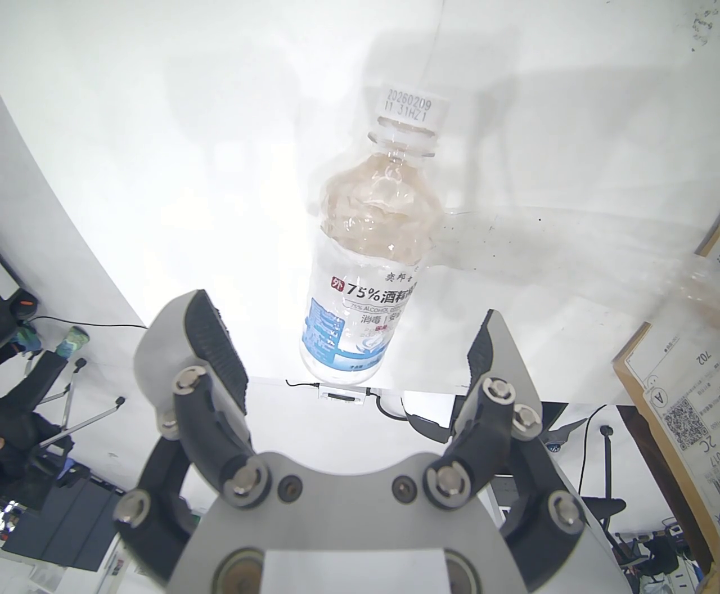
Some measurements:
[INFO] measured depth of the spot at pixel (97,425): 91.0 inches.
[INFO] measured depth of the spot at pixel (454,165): 5.9 inches.
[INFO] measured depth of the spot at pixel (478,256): 7.3 inches.
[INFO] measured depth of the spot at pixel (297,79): 5.2 inches.
